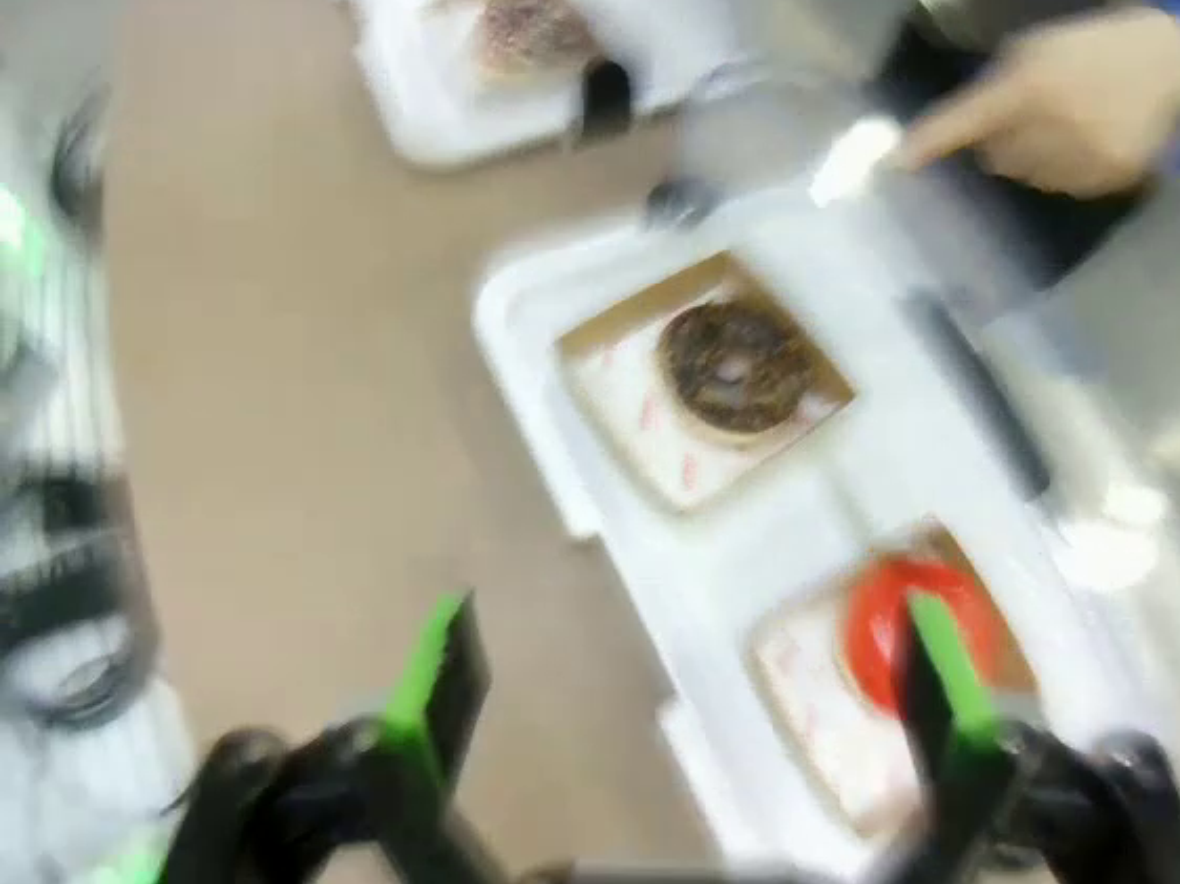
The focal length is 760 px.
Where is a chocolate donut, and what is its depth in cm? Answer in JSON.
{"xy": [735, 362], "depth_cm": 45.5}
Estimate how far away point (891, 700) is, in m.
0.380
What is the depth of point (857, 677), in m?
0.389
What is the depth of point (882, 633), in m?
0.388
